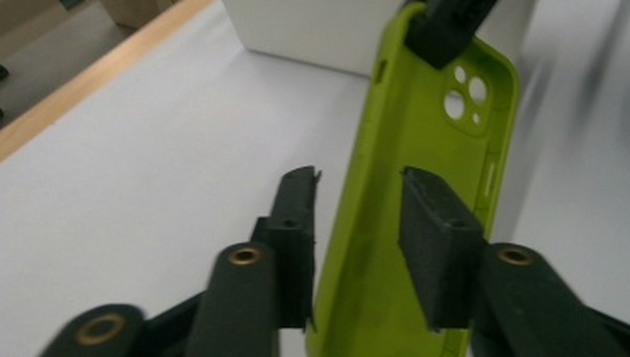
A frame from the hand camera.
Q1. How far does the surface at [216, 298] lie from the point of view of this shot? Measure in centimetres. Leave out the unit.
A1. 6.1

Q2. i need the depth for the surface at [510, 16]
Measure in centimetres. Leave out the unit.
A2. 22.5

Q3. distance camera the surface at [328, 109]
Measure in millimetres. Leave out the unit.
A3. 315

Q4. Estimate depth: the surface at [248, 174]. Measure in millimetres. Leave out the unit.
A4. 288

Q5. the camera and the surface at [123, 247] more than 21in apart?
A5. No.

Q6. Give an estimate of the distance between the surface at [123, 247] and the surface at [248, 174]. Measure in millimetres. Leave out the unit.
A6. 104

